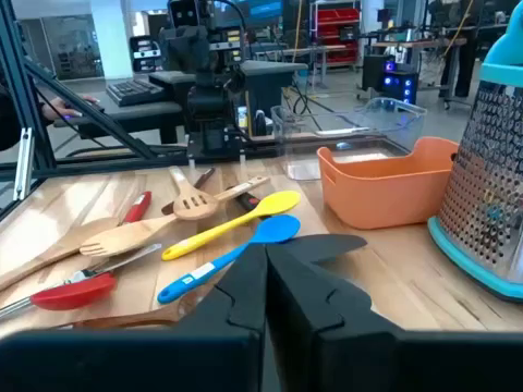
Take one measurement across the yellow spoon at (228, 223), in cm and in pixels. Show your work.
Actual span ≈ 19.7 cm
Opposite edges: (163, 252), (298, 194)
Apparent span = √((298 - 163)² + (252 - 194)²) = 147 px
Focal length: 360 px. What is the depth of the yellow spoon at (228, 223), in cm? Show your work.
Distance = focal length · actual span / apparent span = 360 · 19.7 / 147 = 48.2 cm
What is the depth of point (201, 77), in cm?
67.1
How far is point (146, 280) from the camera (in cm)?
40.0
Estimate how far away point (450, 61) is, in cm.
449.2
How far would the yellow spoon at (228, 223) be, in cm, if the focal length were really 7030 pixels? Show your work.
Distance = focal length · actual span / apparent span = 7030 · 19.7 / 147 = 942.1 cm
